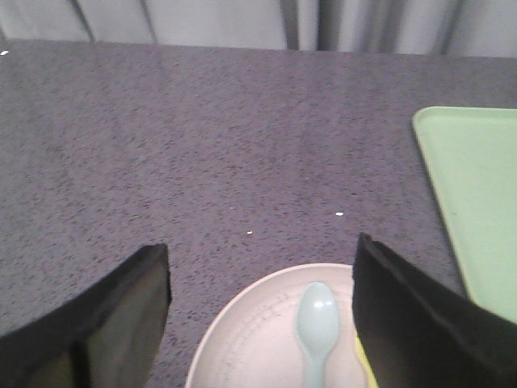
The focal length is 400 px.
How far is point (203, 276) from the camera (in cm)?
33.1
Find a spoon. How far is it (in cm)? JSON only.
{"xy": [317, 323], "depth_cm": 29.5}
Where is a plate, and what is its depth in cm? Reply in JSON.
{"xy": [258, 339], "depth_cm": 29.6}
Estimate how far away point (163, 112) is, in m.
0.475
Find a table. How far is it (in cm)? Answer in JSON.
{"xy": [202, 145], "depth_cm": 43.6}
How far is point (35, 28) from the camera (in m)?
0.587
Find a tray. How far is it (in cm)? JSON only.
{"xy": [477, 202], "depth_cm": 37.6}
